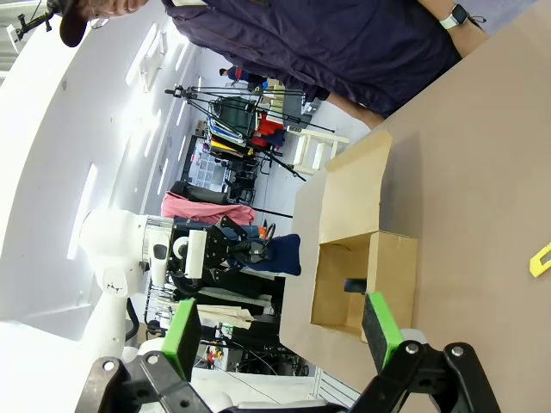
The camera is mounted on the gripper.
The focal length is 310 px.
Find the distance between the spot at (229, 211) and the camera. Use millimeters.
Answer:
Approx. 2257 millimeters
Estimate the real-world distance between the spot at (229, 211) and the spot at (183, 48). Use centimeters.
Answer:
Approx. 409.6 centimeters
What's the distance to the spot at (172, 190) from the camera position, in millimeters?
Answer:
Approx. 2215 millimeters
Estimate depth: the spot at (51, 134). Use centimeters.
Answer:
Approx. 204.1 centimeters
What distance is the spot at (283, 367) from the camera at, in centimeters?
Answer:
Approx. 323.7 centimeters
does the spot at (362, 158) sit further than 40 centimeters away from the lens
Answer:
Yes
